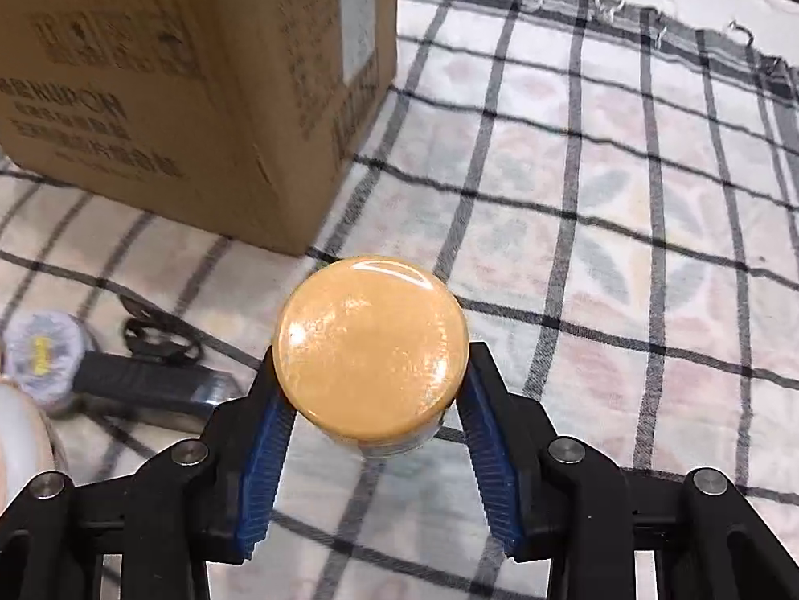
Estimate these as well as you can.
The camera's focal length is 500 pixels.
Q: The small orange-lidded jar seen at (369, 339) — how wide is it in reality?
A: 3.9 cm
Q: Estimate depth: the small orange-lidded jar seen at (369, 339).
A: 9.6 cm
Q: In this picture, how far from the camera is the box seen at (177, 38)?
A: 12.7 cm
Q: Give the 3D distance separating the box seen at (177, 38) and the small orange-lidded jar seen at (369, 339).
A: 10.0 cm
